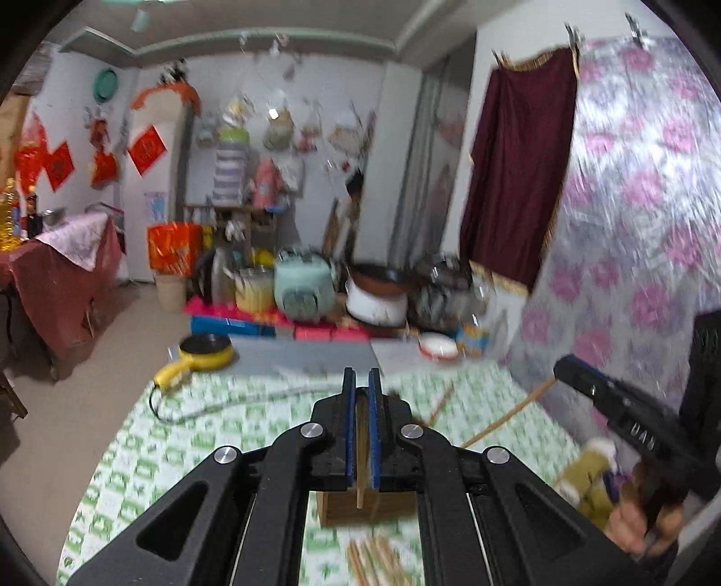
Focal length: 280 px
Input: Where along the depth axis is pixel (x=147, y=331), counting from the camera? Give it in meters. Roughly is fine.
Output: Estimated at 1.38 m.
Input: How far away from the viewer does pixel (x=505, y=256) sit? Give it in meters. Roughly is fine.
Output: 0.90 m, roughly.
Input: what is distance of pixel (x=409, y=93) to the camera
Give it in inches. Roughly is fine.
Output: I'd say 70 in.
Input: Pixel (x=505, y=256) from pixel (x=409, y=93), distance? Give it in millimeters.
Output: The distance is about 1835 mm.
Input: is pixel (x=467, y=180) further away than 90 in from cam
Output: No.
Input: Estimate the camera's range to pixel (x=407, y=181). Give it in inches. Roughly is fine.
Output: Roughly 85 in.
